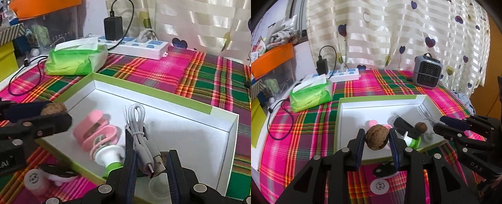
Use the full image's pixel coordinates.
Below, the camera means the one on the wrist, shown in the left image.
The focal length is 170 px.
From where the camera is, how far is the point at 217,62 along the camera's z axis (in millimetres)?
399

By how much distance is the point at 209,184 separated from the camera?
156 mm

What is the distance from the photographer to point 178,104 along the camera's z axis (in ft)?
0.77

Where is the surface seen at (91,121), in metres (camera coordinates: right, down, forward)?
(-0.044, 0.024, 0.218)

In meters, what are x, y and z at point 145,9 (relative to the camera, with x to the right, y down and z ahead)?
(0.048, -0.266, 0.447)

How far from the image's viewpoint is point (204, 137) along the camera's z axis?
0.680 ft

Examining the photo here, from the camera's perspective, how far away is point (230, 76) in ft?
1.12

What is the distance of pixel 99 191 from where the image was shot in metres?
0.08

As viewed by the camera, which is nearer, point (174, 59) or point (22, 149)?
point (22, 149)

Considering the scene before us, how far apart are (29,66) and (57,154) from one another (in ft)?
1.24

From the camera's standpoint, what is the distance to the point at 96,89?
1.029ft

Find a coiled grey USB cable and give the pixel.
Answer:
(143, 137)

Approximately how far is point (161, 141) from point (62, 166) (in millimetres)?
125

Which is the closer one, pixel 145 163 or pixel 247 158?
pixel 145 163

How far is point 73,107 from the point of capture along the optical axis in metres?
0.28

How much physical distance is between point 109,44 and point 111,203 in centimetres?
43.0

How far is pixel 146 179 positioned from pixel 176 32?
411 millimetres

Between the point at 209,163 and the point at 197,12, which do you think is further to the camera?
the point at 197,12
